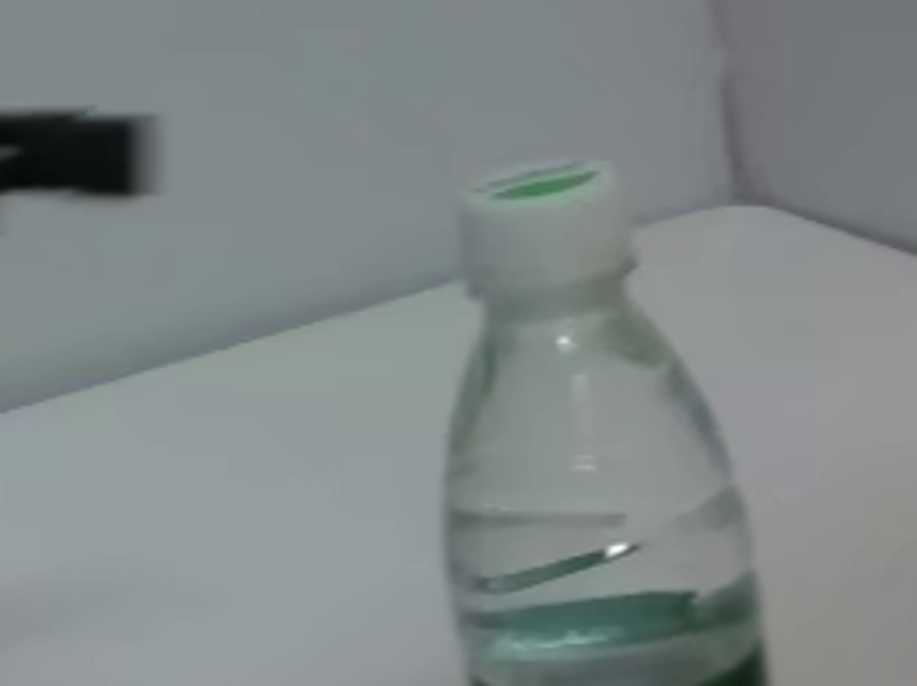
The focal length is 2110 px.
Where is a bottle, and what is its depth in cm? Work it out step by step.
Pixel: (600, 530)
Edges: (461, 628), (755, 586)
Size in pixels = sqrt((755 - 461)^2 + (628 - 586)^2) = 297 px
True size ≈ 5.7 cm
Depth = focal length * true size / size in pixels = 2110 * 5.7 / 297 = 40.5 cm
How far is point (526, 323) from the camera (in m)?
0.404
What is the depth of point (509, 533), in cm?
40.7
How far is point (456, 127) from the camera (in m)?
0.936
